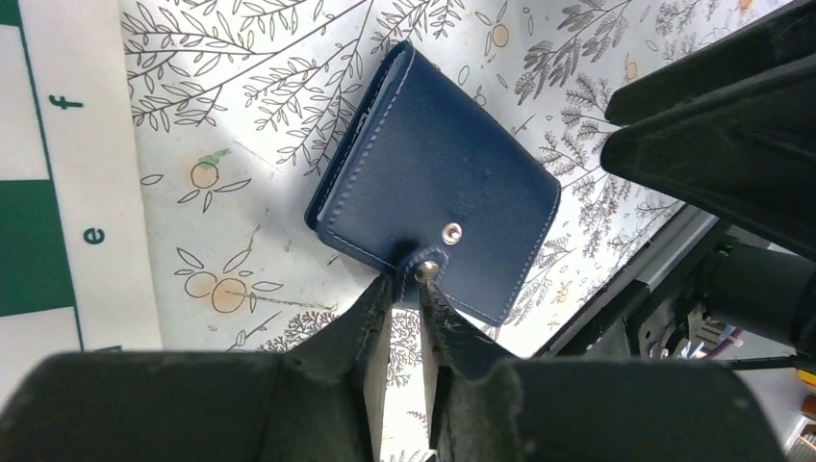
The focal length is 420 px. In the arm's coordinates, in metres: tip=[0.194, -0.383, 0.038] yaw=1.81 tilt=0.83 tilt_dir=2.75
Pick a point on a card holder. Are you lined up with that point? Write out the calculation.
Card holder: at (434, 190)
Spot straight below the gripper: (403, 287)
Offset right in the image ~ 0.015 m
Offset up in the image ~ 0.033 m
Image right, in the arm's axes = (cos(yaw), sin(yaw)) = (cos(1.81), sin(1.81)) = (-0.237, 0.972)
Image up, in the arm's axes = (-sin(yaw), cos(yaw)) = (-0.972, -0.237)
Move = offset right * image right + offset up * image up = 0.015 * (-0.237, 0.972) + 0.033 * (-0.972, -0.237) = (-0.036, 0.007) m
Goal = tip + move = (0.194, -0.383) + (-0.036, 0.007) = (0.158, -0.376) m
Length of the move = sqrt((-0.036)**2 + 0.007**2) = 0.037 m
Lined up (within 0.02 m)? 0.037 >= 0.02, so no
